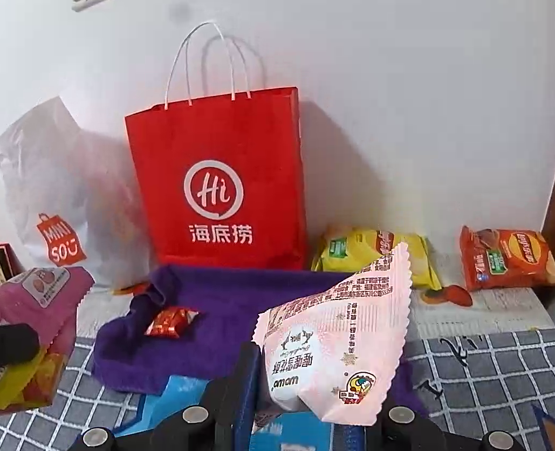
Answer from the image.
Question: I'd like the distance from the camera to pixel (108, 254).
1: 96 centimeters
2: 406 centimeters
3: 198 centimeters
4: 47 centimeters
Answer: 4

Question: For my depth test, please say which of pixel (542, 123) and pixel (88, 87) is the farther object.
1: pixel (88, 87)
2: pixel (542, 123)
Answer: 1

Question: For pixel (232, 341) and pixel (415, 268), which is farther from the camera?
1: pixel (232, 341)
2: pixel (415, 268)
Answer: 2

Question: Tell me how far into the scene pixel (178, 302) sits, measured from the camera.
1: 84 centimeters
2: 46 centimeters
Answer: 2

